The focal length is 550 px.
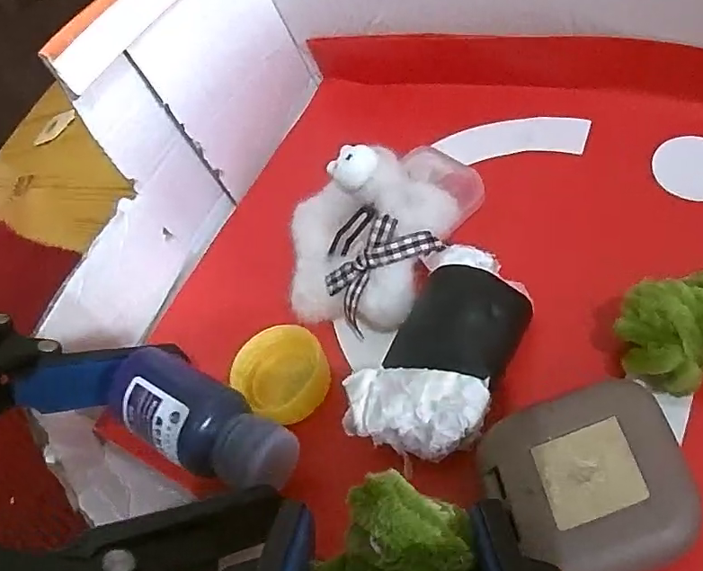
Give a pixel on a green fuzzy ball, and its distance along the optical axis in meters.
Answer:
(401, 563), 0.091 meters

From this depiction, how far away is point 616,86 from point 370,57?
0.11m

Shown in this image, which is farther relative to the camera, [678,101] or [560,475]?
[678,101]

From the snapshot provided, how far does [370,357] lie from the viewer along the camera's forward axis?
0.552 ft

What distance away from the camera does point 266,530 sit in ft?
0.42

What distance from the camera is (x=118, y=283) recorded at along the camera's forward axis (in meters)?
0.20

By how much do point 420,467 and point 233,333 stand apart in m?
0.09

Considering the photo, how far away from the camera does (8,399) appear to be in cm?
14.4

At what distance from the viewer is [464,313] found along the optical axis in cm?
14.7

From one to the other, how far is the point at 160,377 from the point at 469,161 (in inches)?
5.31

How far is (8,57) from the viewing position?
95.3 centimetres

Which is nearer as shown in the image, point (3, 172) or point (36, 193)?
point (36, 193)

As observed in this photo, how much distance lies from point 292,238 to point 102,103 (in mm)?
87

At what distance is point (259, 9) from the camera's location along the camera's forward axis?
0.23 metres

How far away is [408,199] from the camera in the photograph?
16.6 cm

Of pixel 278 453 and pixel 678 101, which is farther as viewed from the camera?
pixel 678 101

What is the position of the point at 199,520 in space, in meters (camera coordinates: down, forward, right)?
(0.052, 0.115, -0.035)

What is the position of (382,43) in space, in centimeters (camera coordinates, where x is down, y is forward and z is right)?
(-11.0, 23.4, 1.2)
